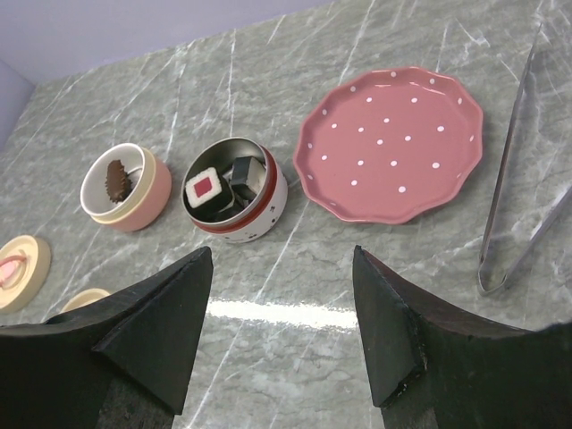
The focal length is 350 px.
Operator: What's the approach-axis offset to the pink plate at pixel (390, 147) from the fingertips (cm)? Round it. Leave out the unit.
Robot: 22
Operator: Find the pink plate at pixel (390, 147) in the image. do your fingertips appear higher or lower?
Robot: lower
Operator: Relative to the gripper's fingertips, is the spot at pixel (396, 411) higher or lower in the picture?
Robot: lower
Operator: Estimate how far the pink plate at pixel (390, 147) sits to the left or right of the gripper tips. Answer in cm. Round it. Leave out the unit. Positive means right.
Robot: 11
